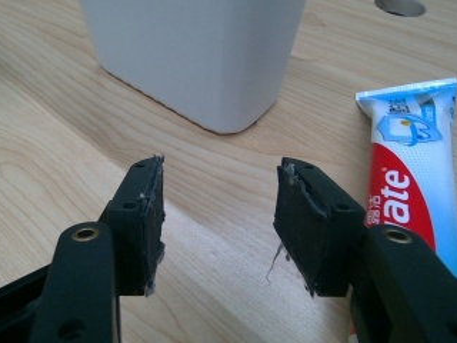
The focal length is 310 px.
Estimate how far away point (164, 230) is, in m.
0.162
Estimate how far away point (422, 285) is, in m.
0.055
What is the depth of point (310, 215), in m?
0.081
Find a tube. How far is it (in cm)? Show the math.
Position in the image: (413, 172)
Edges: (369, 181), (455, 178)
Size in the image = sqrt((455 - 369)^2 + (181 - 178)^2) = 86 px
Actual size ≈ 4.0 cm
Distance = focal length * actual size / size in the image = 310 * 4.0 / 86 = 14.4 cm
